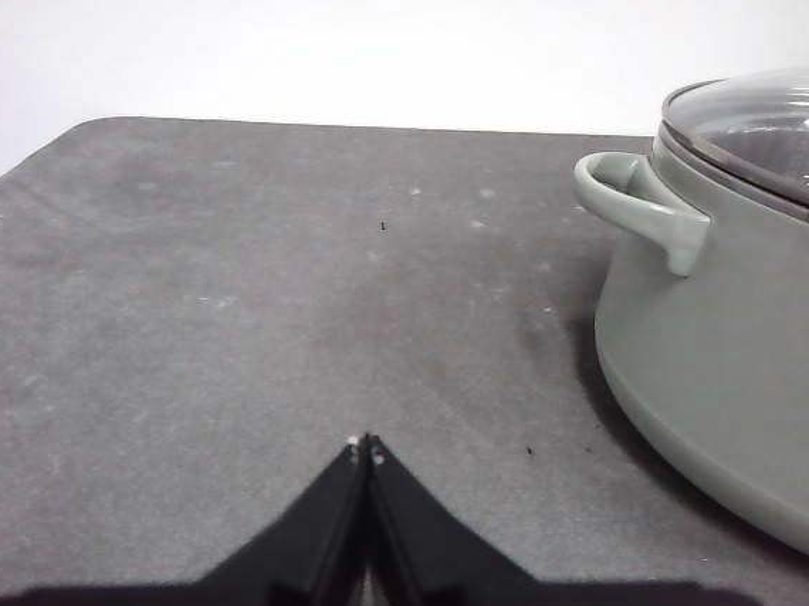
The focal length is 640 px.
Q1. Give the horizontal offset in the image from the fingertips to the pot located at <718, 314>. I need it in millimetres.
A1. right: 129

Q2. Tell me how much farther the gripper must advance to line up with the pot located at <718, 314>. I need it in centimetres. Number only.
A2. 10.8

